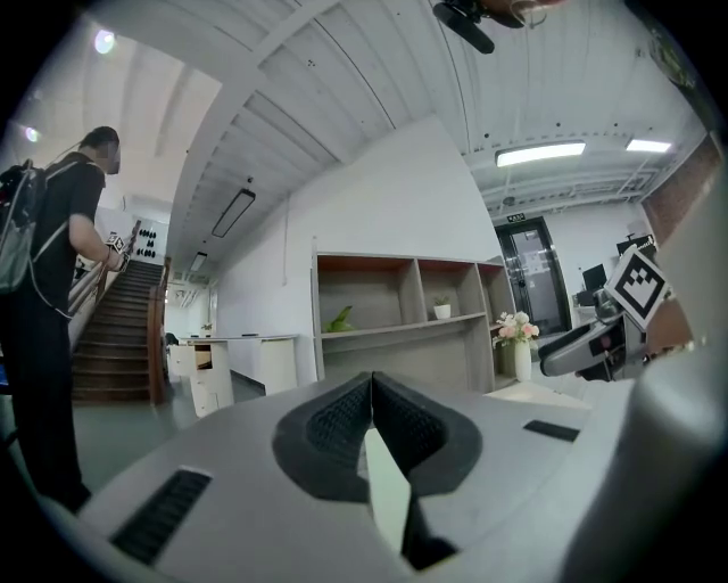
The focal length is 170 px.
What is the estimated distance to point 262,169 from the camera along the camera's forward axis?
1.60m

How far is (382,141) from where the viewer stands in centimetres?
137.8

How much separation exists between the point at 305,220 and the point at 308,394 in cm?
200.2

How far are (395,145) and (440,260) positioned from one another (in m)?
1.43

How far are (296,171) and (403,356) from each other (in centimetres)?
228.2

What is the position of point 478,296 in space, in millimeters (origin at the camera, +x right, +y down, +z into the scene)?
(449, 27, 625)

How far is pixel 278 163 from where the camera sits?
1.58 metres

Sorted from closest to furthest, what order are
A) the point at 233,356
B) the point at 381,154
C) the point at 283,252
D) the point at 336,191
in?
the point at 381,154 < the point at 336,191 < the point at 283,252 < the point at 233,356

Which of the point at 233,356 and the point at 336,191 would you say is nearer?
the point at 336,191

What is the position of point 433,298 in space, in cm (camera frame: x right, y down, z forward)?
(27.9, 3.7, 69.0)

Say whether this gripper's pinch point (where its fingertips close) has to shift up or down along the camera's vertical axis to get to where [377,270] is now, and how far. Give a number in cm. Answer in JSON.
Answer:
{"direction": "up", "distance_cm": 12.3}

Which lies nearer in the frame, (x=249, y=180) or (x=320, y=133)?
(x=320, y=133)

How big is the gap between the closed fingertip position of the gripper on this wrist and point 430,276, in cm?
66.3

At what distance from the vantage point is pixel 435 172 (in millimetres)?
1079

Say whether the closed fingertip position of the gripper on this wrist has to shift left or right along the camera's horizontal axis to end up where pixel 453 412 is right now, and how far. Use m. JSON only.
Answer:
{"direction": "right", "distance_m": 0.028}

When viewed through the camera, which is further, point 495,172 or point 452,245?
point 495,172

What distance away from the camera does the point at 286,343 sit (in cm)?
141.6

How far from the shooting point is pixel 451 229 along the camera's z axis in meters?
0.98

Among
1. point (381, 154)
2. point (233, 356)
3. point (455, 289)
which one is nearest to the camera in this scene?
point (455, 289)

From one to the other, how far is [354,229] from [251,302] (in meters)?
1.89

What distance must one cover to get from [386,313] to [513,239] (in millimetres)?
3823

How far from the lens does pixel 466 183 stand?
957 mm

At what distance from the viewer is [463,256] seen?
929mm

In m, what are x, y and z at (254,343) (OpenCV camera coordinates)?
(-1.585, 0.750, 2.104)

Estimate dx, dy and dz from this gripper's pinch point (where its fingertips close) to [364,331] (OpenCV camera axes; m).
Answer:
(-0.015, 0.054, 0.323)

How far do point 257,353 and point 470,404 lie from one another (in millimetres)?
2623

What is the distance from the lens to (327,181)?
1.69m
